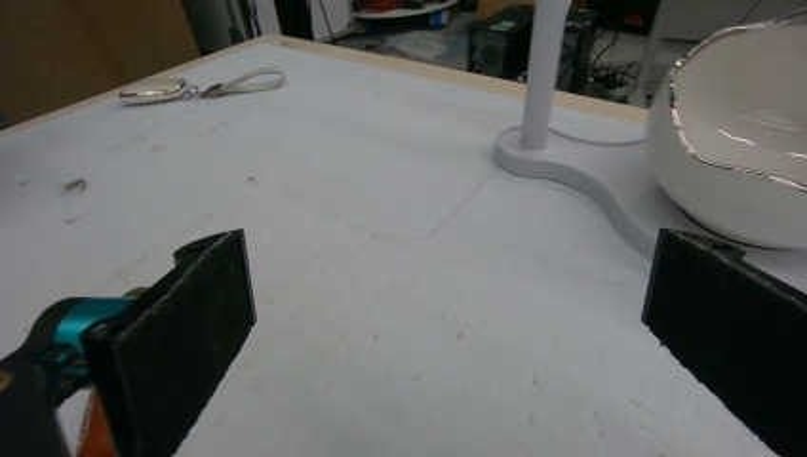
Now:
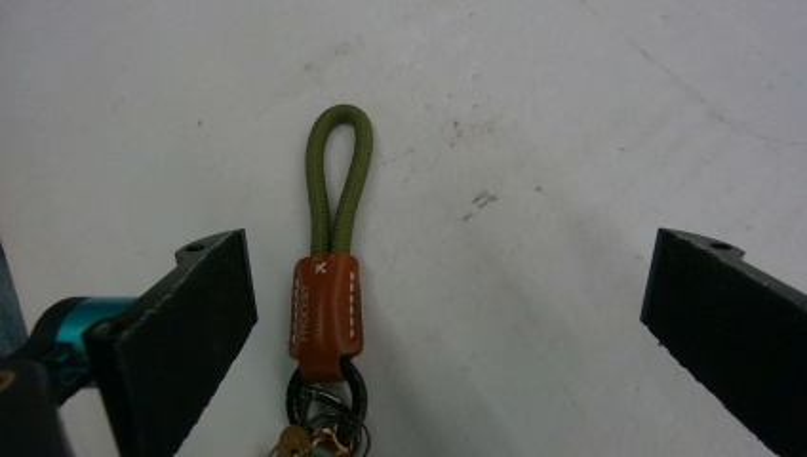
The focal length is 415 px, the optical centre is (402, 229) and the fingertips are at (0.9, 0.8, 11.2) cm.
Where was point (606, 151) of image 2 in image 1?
[313, 271]
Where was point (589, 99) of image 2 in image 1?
[302, 246]
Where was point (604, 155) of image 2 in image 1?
[311, 273]
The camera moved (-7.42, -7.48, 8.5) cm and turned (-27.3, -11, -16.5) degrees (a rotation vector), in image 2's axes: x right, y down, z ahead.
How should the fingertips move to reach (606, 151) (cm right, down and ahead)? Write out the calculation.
Match in image 1: (313, 271)
Lens distortion: small
With the camera's turn undone = (313, 271) rotated by (27.3, 11, 16.5) degrees = (412, 51)
Parallax in x = 412 - 606 = -194 px
Pixels from centre = 412 - 402 = 10 px
Depth = (focal length * move right - pixels from centre * move ahead) / parallax = (415 * (-7.42) - 10 * 8.5) / (-194) = (-3079.3 - 85) / (-194) = -3164.3 / (-194) = 16.3 cm
Right of the camera = (x - centre x) * depth / focal length = (606 - 402) * 16.3 / 415 = 8.0 cm
Down from the camera = (y - centre y) * depth / focal length = (151 - 229) * 16.3 / 415 = -3.1 cm
From the fingertips = (right, down, depth) - fingertips = (8.0, -3.1, 16.3) - (0.9, 0.8, 11.2) = (7.1, -3.9, 5.1) cm
Between the fingers? no
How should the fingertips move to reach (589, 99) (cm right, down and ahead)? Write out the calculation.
Match in image 1: (302, 246)
Lens distortion: small
With the camera's turn undone = (302, 246) rotated by (27.3, 11, 16.5) degrees = (407, 19)
Parallax in x = 407 - 589 = -182 px
Pixels from centre = 407 - 402 = 5 px
Depth = (focal length * move right - pixels from centre * move ahead) / parallax = (415 * (-7.42) - 5 * 8.5) / (-182) = (-3079.3 - 42.5) / (-182) = -3121.8 / (-182) = 17.2 cm
Right of the camera = (x - centre x) * depth / focal length = (589 - 402) * 17.2 / 415 = 7.8 cm
Down from the camera = (y - centre y) * depth / focal length = (99 - 229) * 17.2 / 415 = -5.4 cm
From the fingertips = (right, down, depth) - fingertips = (7.8, -5.4, 17.2) - (0.9, 0.8, 11.2) = (6.9, -6.2, 6.0) cm
Between the fingers? no
